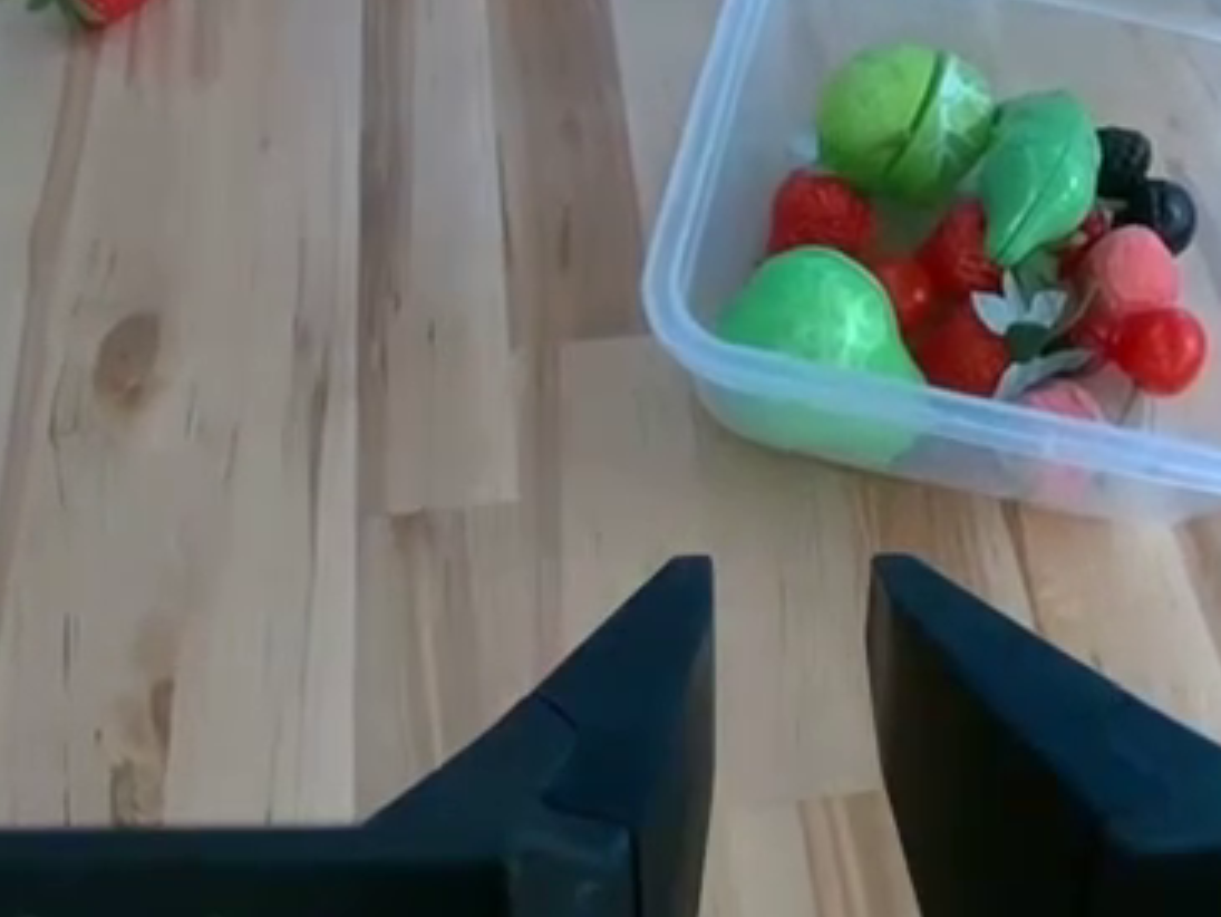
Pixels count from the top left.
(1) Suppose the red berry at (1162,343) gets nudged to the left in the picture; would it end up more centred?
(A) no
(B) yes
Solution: (B) yes
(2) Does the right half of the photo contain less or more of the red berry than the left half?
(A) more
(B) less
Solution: (A) more
